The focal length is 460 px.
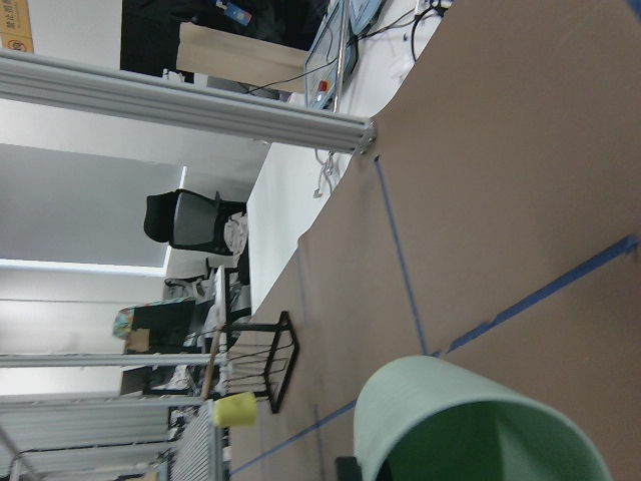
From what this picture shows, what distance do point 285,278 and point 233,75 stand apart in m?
0.679

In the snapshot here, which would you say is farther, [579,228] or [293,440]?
[293,440]

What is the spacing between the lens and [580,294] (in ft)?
1.347

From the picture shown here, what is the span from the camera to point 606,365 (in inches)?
15.05

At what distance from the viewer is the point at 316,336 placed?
966 mm

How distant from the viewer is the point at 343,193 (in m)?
0.895

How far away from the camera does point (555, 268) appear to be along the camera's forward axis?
43.6 cm

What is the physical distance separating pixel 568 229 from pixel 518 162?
0.320ft

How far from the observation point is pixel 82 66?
2.009 feet

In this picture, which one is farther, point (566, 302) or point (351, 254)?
point (351, 254)

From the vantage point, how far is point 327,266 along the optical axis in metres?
0.943

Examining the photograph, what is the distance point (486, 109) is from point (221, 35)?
3.565 ft

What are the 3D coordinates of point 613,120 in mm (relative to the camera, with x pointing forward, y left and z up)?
(392, -248, 101)

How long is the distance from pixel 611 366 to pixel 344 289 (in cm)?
52.0

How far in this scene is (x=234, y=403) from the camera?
1074 millimetres

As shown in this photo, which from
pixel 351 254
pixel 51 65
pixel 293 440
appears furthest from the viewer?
pixel 293 440

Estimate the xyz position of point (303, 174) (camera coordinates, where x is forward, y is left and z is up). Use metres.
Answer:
(1.419, 0.054, 0.197)

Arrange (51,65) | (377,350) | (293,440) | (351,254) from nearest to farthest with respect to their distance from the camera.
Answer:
(51,65)
(377,350)
(351,254)
(293,440)

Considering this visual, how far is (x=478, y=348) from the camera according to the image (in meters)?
0.525

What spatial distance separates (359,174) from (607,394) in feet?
1.784

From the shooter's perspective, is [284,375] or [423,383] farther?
[284,375]

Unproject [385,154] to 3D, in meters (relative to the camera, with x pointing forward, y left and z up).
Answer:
(0.752, -0.103, 0.137)

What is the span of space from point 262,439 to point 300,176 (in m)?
0.769
